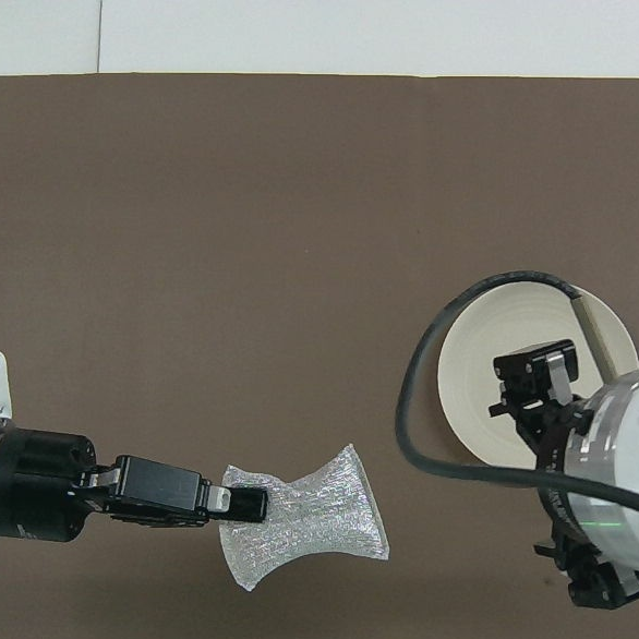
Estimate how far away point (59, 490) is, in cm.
48.6
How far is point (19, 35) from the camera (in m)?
0.91
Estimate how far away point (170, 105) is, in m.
0.89
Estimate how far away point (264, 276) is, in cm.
87.8
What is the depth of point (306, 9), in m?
0.91
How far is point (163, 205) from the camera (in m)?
0.89
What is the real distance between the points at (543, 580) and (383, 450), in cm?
23.1
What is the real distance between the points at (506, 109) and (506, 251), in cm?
17.2
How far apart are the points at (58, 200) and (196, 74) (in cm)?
22.2
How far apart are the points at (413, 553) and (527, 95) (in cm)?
55.4
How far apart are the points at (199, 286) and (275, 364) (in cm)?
13.2
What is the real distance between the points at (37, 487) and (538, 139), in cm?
67.3
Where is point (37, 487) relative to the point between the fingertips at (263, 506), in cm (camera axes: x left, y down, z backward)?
13.6, -2.0, 5.5
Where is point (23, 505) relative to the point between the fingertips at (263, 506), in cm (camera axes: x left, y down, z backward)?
14.4, -0.9, 5.6
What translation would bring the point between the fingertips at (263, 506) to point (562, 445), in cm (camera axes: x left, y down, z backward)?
-17.4, -5.8, 20.1
